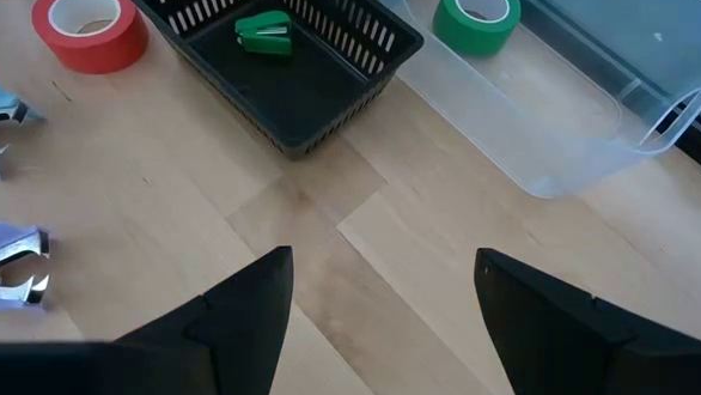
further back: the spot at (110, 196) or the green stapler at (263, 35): green stapler at (263, 35)
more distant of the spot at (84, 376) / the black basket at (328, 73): black basket at (328, 73)
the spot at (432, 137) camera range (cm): 27.5
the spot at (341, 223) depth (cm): 24.3
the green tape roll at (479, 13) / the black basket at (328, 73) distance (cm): 12.9
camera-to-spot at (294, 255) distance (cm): 23.2
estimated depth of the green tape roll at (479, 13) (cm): 30.2
